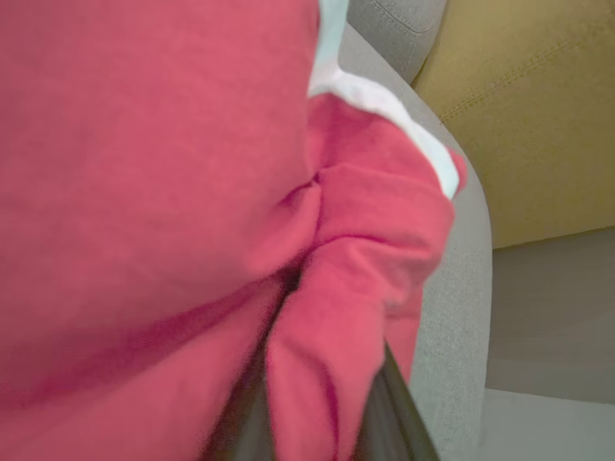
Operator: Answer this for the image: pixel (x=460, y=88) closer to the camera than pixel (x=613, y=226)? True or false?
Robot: true
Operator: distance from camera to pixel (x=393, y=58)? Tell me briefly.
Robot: Approximately 369 millimeters.
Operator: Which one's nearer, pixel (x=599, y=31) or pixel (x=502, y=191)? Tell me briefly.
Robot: Pixel (x=599, y=31) is closer to the camera.
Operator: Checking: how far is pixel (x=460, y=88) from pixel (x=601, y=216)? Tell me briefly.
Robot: About 246 millimeters apart.
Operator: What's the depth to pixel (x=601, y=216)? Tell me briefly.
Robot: Roughly 380 millimeters.
